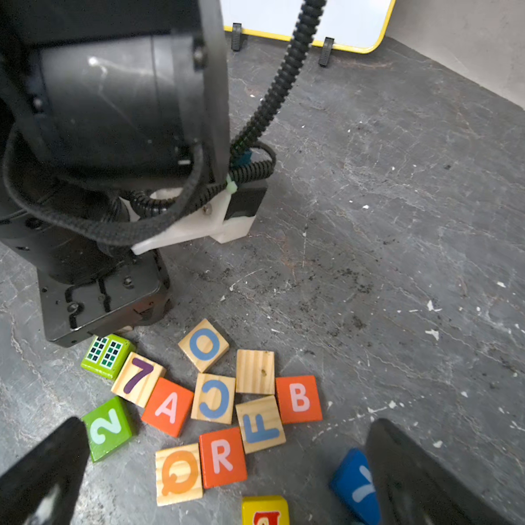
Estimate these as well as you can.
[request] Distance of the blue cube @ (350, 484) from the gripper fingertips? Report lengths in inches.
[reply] 5.9 in
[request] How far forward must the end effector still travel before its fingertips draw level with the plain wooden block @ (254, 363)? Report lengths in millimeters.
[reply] 109 mm
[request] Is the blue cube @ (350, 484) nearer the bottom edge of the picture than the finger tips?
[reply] yes
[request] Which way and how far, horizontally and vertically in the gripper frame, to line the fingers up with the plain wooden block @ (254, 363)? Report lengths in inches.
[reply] right: 0.6 in, then down: 3.1 in
